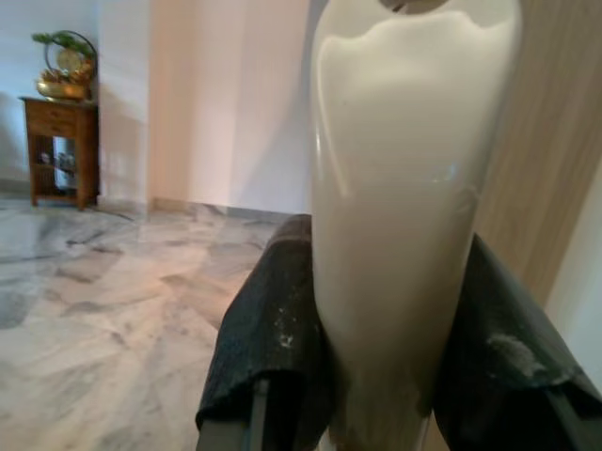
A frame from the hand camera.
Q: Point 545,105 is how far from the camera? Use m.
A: 0.804 m.
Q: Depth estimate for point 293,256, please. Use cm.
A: 6.5 cm.
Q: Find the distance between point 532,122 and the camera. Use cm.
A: 81.1 cm.
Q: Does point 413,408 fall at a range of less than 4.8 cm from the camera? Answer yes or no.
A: No.
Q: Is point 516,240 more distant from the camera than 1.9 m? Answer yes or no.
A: No.
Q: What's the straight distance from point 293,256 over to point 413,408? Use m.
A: 0.032 m.
